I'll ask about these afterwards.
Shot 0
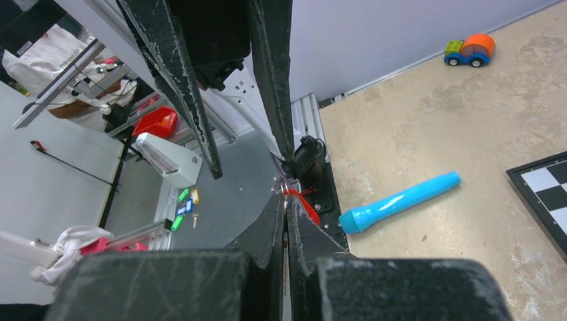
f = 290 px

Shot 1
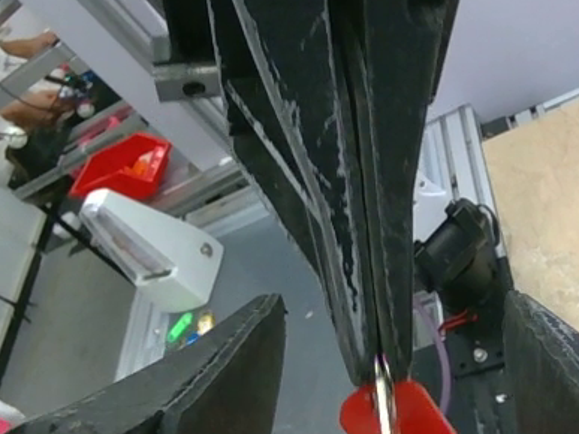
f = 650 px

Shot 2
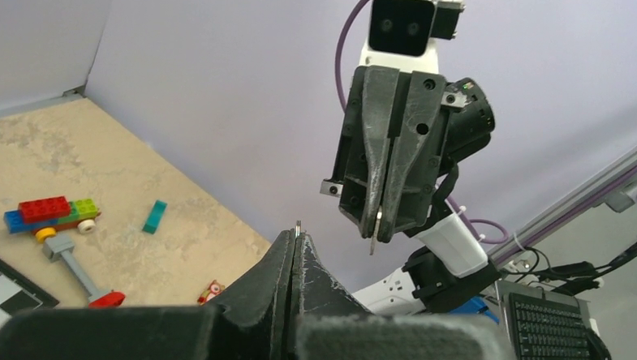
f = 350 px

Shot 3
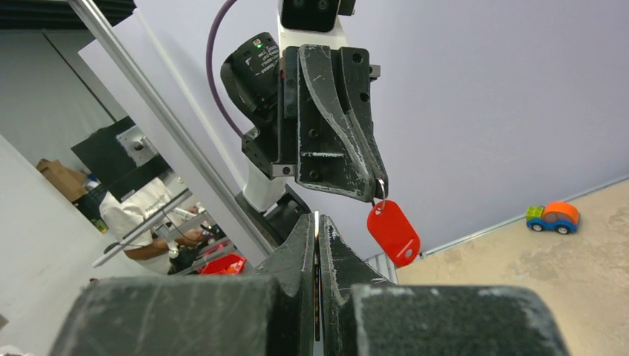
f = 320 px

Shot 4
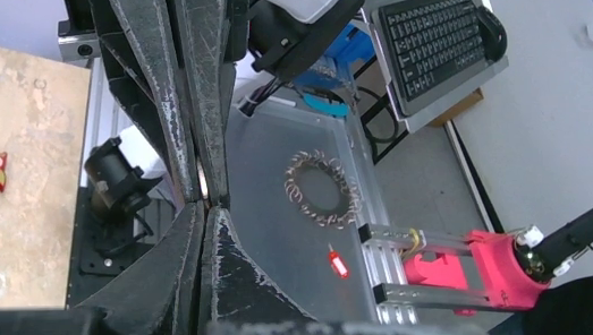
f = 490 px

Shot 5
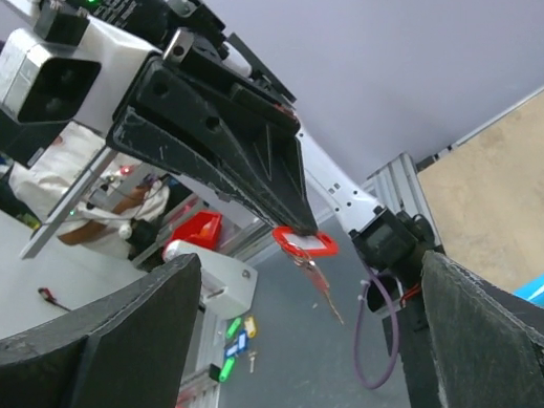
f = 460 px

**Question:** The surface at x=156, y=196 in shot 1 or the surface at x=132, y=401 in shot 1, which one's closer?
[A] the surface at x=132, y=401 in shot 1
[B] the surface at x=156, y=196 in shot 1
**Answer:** [A] the surface at x=132, y=401 in shot 1

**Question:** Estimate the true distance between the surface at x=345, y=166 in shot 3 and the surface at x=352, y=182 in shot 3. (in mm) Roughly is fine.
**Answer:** 15 mm

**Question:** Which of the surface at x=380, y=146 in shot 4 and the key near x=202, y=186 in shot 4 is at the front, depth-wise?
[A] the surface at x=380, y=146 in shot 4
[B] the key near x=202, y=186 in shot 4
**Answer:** [B] the key near x=202, y=186 in shot 4

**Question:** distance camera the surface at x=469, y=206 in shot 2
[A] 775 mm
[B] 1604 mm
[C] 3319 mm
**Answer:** [A] 775 mm

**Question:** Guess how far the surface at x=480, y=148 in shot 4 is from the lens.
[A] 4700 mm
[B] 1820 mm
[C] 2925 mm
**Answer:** [C] 2925 mm

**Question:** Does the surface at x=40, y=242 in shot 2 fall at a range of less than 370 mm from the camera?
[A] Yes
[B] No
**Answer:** [B] No

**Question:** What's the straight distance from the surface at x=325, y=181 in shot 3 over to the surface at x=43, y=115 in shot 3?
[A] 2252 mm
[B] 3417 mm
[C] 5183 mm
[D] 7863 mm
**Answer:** [B] 3417 mm

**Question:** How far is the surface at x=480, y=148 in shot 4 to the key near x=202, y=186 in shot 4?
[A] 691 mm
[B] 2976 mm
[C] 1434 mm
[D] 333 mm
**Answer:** [B] 2976 mm

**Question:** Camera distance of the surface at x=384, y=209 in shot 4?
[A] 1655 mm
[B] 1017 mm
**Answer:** [B] 1017 mm

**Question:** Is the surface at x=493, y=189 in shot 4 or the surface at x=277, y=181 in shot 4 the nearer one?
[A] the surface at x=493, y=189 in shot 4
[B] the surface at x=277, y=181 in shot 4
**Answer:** [B] the surface at x=277, y=181 in shot 4

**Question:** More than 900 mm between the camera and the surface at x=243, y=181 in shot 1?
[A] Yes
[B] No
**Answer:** [A] Yes

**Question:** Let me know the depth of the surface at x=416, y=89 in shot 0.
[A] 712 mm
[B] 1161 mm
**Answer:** [A] 712 mm

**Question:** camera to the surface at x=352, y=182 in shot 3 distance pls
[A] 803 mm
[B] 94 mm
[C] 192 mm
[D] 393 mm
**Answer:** [C] 192 mm

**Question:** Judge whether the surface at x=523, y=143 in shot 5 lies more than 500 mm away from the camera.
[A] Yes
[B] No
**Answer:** [A] Yes

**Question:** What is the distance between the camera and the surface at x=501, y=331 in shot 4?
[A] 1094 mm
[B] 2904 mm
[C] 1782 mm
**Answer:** [A] 1094 mm

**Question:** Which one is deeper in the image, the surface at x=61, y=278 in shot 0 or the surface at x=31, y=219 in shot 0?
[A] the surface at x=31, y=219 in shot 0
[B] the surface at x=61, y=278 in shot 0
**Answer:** [A] the surface at x=31, y=219 in shot 0

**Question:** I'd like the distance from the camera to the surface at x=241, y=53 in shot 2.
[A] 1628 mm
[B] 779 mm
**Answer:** [B] 779 mm

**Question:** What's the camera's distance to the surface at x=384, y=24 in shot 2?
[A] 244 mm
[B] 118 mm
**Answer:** [A] 244 mm

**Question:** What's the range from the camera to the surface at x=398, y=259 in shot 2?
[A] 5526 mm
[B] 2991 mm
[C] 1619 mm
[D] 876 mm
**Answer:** [D] 876 mm

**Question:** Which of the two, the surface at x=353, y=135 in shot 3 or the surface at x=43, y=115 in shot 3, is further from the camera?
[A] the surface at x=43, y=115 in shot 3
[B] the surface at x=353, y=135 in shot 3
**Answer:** [A] the surface at x=43, y=115 in shot 3

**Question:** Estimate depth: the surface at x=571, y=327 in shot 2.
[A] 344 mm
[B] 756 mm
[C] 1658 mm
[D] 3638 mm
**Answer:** [B] 756 mm

